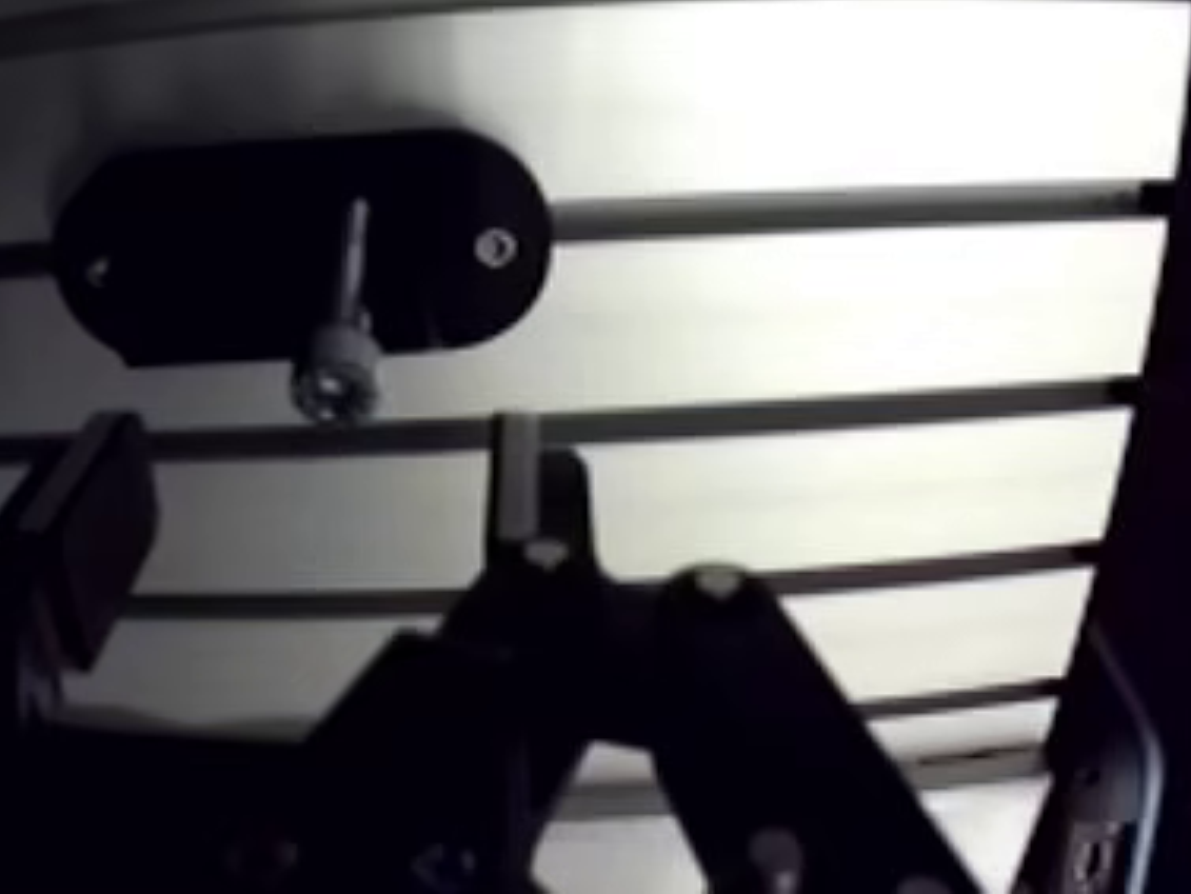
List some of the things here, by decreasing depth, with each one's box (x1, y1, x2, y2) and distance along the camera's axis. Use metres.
black oval mounting plate: [51, 130, 553, 366]; 0.232 m
metal bolt: [291, 199, 379, 426]; 0.200 m

